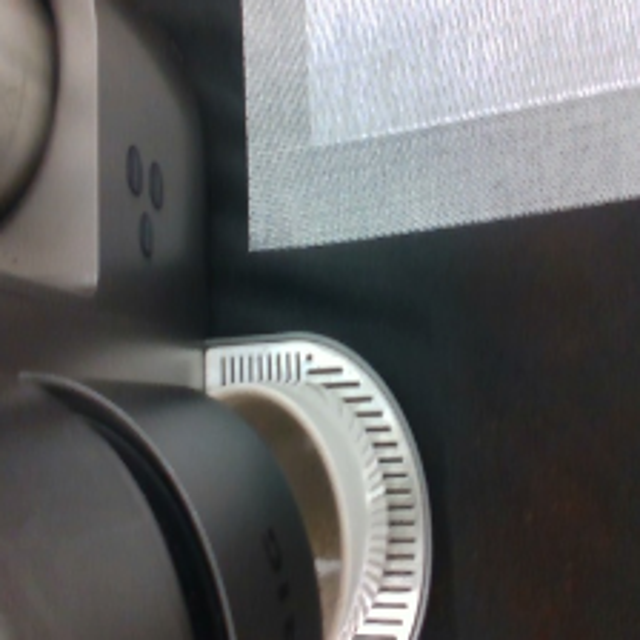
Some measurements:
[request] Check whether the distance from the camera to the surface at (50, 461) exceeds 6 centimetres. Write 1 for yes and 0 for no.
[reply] 1
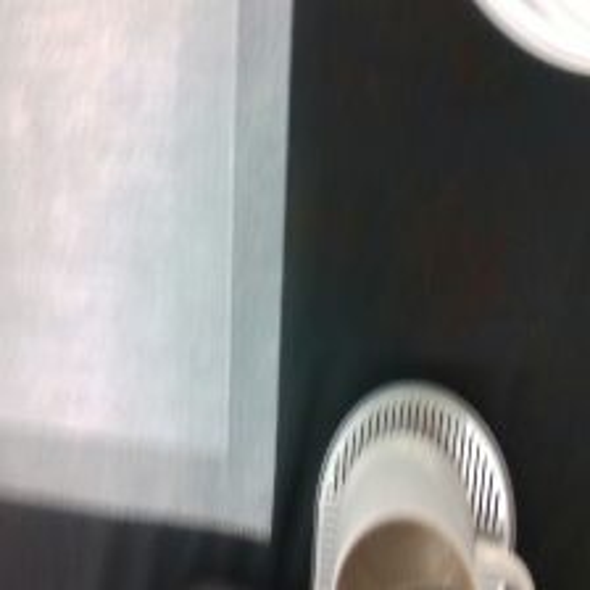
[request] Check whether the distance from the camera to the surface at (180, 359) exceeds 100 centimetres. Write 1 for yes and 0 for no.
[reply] 0
